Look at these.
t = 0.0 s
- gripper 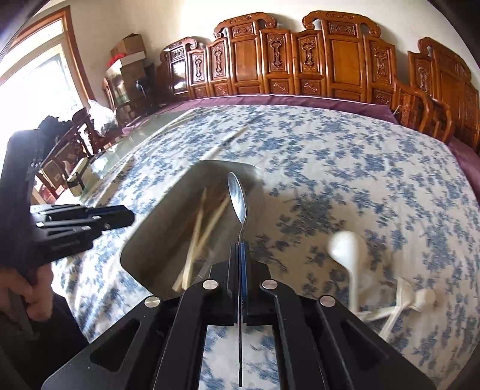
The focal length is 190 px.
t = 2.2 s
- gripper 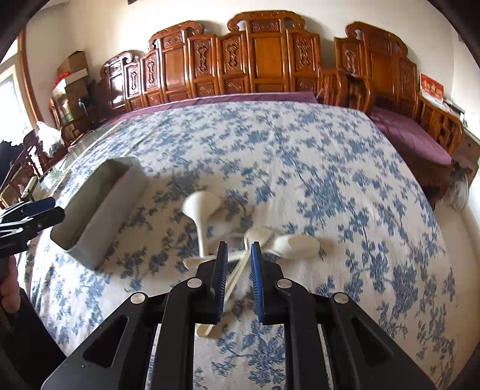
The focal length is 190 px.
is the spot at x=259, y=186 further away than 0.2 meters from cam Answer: Yes
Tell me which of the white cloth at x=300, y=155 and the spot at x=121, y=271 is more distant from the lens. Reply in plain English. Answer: The white cloth at x=300, y=155 is more distant.
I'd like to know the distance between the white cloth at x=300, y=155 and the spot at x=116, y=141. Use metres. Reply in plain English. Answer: About 0.613 meters apart.
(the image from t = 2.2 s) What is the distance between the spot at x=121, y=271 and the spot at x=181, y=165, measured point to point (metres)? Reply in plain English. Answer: approx 0.226 meters
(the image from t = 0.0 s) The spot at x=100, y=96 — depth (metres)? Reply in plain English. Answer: The spot at x=100, y=96 sits about 1.373 meters away.
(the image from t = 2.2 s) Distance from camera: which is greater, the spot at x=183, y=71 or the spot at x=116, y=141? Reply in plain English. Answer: The spot at x=183, y=71 is the farther one.
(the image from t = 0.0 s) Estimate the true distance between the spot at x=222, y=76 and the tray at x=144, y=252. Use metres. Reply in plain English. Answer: They're about 1.463 meters apart.
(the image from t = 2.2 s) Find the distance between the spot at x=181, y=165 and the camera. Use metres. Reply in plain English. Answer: That's 0.346 meters.
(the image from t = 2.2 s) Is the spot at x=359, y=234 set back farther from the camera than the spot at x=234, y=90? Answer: No
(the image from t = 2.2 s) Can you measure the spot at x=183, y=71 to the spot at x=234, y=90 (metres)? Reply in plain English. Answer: Approximately 0.441 meters.
